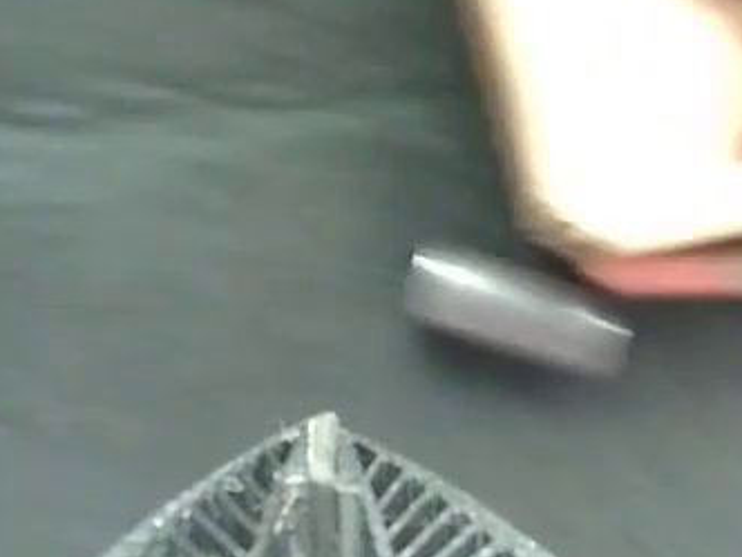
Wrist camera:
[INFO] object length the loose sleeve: 45 millimetres
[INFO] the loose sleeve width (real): 17 millimetres
